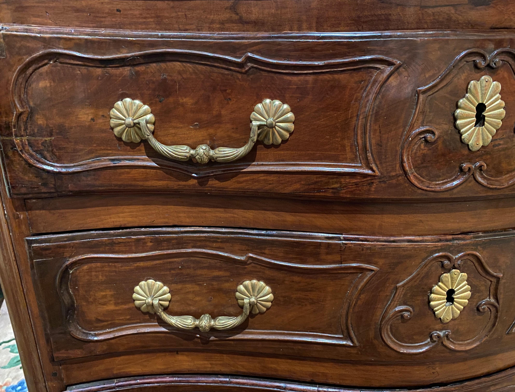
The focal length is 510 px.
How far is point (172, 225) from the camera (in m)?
0.599
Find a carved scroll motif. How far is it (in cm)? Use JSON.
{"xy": [443, 334], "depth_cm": 60.2}
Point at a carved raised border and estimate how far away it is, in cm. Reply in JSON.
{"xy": [211, 61], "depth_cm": 52.5}
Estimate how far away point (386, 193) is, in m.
0.547
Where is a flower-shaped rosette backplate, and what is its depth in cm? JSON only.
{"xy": [477, 105], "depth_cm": 52.6}
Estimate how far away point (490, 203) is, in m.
0.570
